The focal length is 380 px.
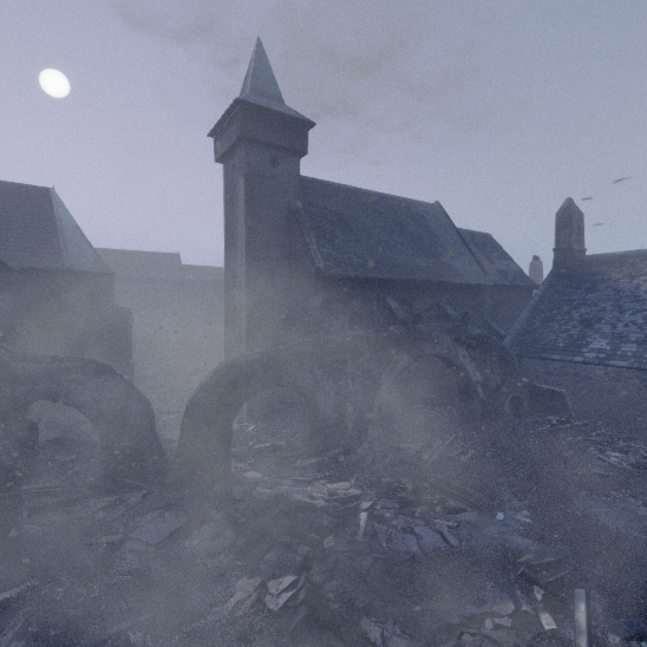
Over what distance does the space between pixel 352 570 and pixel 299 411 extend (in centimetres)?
1175

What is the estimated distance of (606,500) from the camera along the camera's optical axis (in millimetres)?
10583

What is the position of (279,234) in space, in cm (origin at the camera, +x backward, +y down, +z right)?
(-1923, -459, -222)

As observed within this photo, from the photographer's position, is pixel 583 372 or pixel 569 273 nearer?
pixel 583 372

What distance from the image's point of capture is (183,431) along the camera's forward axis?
11372 mm

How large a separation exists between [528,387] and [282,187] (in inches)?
634

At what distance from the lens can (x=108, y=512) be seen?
986 centimetres

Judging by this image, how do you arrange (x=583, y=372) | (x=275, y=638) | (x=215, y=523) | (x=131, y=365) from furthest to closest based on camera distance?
(x=131, y=365) > (x=583, y=372) > (x=215, y=523) > (x=275, y=638)

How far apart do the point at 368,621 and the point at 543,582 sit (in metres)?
3.38

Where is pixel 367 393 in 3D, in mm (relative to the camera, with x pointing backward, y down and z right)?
(-14282, 2613, 1699)

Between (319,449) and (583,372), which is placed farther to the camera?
(583,372)

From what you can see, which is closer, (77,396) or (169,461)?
(77,396)

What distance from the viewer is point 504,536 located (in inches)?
359

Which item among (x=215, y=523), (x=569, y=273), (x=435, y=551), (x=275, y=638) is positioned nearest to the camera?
(x=275, y=638)

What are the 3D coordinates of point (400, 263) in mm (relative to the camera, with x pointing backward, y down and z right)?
(-20917, -3387, 4380)

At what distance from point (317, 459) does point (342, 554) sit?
16.3 feet

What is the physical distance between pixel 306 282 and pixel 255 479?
9.16 metres

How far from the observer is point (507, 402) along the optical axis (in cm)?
1793

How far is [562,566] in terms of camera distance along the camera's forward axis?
25.9 feet

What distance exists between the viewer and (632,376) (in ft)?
56.9

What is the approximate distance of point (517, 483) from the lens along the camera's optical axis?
36.6 feet

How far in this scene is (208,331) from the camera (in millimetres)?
37917

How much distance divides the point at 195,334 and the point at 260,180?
72.3 ft
